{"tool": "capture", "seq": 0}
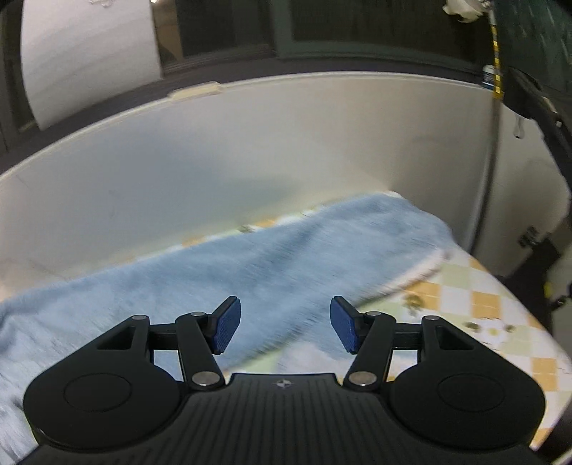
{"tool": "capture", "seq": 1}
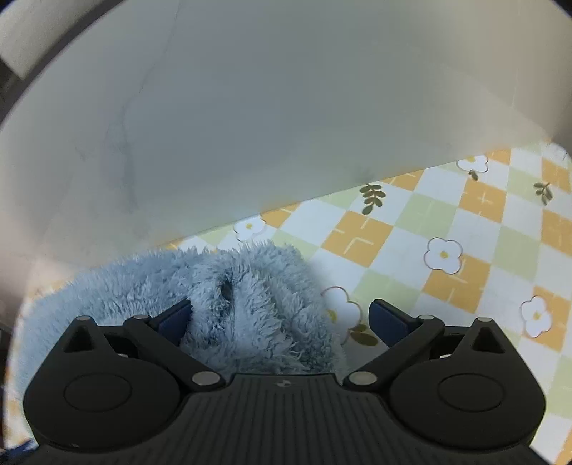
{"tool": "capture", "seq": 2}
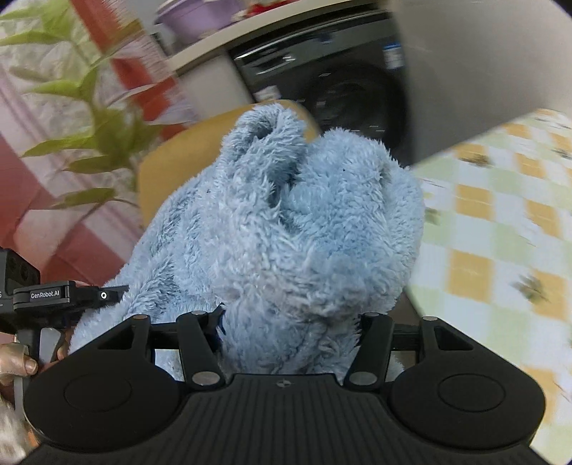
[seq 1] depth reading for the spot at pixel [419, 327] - 81 millimetres
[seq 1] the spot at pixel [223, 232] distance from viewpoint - 265 millimetres
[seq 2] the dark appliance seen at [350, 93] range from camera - 797 millimetres
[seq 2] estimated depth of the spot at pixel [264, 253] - 94 millimetres
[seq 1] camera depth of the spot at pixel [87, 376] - 45 millimetres
